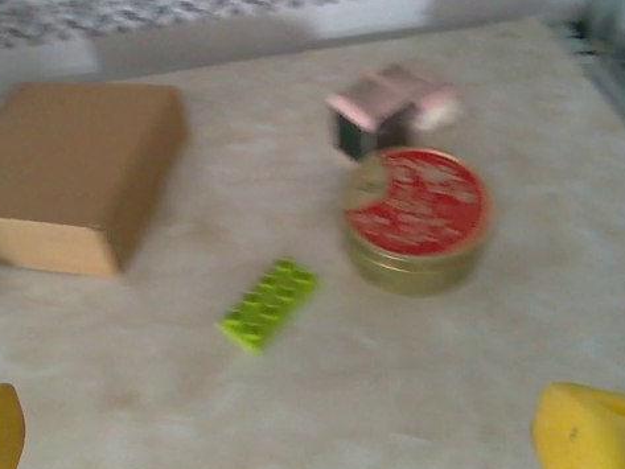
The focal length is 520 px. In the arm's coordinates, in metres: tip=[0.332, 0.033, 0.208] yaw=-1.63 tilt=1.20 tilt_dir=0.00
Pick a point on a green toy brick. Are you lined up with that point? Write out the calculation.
Green toy brick: at (264, 308)
Spot straight below the gripper: below the image
Gap right in the image ≈ -0.031 m
Gap up in the image ≈ 0.140 m
Image right, in the arm's axes = (cos(yaw), sin(yaw)) = (cos(-1.63), sin(-1.63)) = (-0.059, -0.998)
Image up, in the arm's axes = (-sin(yaw), cos(yaw)) = (0.998, -0.059)
Move = gap right × image right + gap up × image up = -0.031 × (-0.059, -0.998) + 0.140 × (0.998, -0.059) = (0.142, 0.023) m
Target = tip + move = (0.332, 0.033) + (0.142, 0.023) = (0.474, 0.056) m
Length of the move = √(0.142² + 0.023²) = 0.144 m
Lined up (within 0.02 m)? 0.144 ≥ 0.02, so no
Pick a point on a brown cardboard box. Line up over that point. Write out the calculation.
Brown cardboard box: at (53, 189)
Spot straight below the gripper: below the image
Gap right in the image ≈ -0.174 m
Gap up in the image ≈ 0.221 m
Image right, in the arm's axes = (cos(yaw), sin(yaw)) = (cos(-1.63), sin(-1.63)) = (-0.059, -0.998)
Image up, in the arm's axes = (-sin(yaw), cos(yaw)) = (0.998, -0.059)
Move = gap right × image right + gap up × image up = -0.174 × (-0.059, -0.998) + 0.221 × (0.998, -0.059) = (0.231, 0.161) m
Target = tip + move = (0.332, 0.033) + (0.231, 0.161) = (0.563, 0.194) m
Length of the move = √(0.231² + 0.161²) = 0.282 m
Lined up before the move (within 0.02 m)? 0.282 ≥ 0.02, so no
